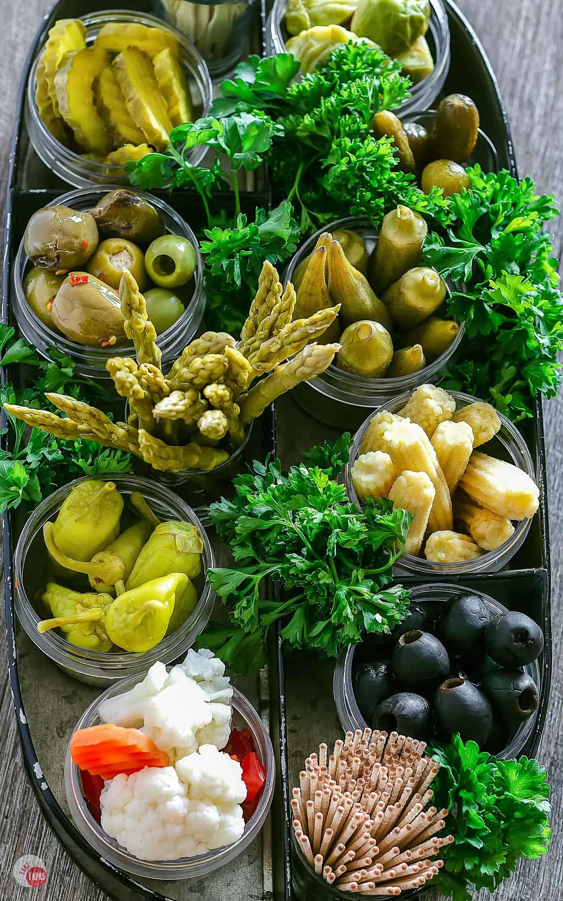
| true distance the pickled cauliflower floret seen at [176, 806] to the small clear glass bowl seen at [427, 597] | 5.0 inches |
| depth to the pepperoncini pepper seen at [105, 558] | 19.0 inches |
| the sliced dill pickle seen at [83, 98] z distance from camera | 21.3 inches |
| sensor-to-small clear glass bowl seen at [427, 597] distance | 19.4 inches |
